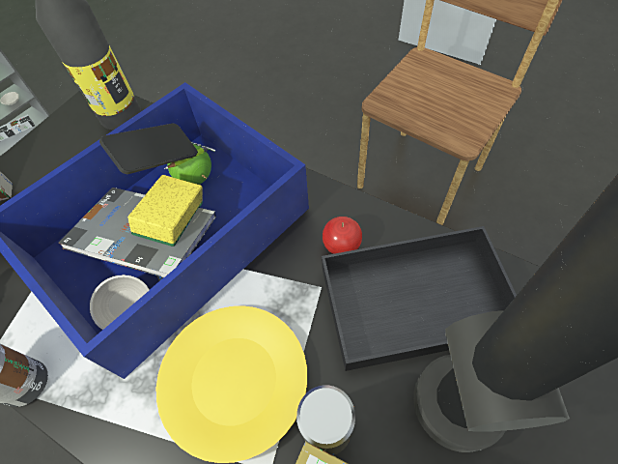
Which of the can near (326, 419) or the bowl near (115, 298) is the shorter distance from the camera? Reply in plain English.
The nearer one is the can.
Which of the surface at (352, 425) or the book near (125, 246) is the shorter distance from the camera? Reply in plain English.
The nearer one is the surface at (352, 425).
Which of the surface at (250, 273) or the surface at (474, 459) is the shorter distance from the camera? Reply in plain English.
The nearer one is the surface at (474, 459).
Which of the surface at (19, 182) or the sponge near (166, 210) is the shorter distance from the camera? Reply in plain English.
The nearer one is the sponge near (166, 210).
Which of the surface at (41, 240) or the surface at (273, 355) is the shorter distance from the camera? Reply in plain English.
The nearer one is the surface at (273, 355).
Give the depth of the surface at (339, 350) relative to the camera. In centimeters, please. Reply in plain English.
Its depth is about 63.6 centimeters.
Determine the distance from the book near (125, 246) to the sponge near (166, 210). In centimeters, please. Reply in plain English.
Close to 8.7 centimeters.
